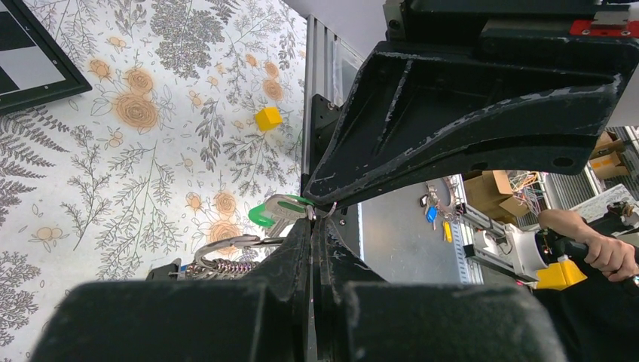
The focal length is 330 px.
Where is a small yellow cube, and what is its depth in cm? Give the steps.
Pixel: (267, 118)
Edge pixels: (257, 123), (279, 114)
Size in the image = sqrt((279 - 257)^2 + (123 - 114)^2) = 24 px
Physical size: about 3.5 cm
Depth = focal length * physical size / size in the image = 330 * 3.5 / 24 = 48.1 cm
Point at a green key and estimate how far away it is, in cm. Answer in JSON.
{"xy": [264, 214], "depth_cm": 17.3}
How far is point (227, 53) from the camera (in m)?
0.482
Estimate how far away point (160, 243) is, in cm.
32.7
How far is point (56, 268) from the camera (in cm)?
26.6
